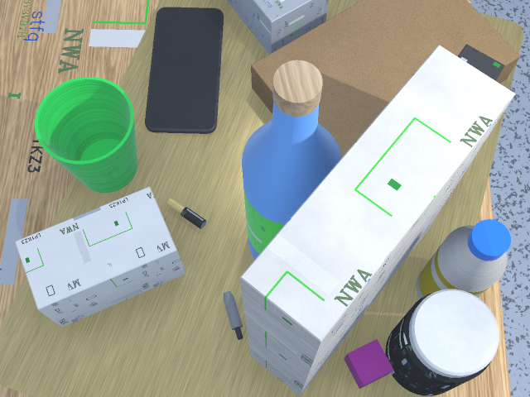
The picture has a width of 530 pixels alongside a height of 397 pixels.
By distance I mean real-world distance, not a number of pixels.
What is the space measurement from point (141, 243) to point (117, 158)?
85 millimetres

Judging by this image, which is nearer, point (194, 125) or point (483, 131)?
point (483, 131)

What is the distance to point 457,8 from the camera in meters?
0.749

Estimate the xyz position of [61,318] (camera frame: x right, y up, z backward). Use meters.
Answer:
(-0.188, -0.111, -0.647)

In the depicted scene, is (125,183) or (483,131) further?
(125,183)

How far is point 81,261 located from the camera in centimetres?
61.4

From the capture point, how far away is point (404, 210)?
41.9cm

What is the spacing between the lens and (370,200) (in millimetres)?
422

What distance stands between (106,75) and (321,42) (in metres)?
0.240

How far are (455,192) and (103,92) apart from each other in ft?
1.207

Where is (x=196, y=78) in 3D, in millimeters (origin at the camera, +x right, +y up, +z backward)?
(-74, 131, -763)

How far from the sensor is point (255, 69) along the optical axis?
2.370ft

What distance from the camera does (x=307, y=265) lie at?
0.407 meters

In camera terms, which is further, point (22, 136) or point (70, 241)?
point (22, 136)

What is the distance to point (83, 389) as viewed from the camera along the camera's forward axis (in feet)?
2.128

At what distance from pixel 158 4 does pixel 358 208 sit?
0.487 m

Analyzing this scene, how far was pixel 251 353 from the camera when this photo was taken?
2.116 ft

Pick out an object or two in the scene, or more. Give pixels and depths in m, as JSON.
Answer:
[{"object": "bottle", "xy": [286, 154], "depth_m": 0.479}, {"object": "phone", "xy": [185, 70], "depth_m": 0.766}]
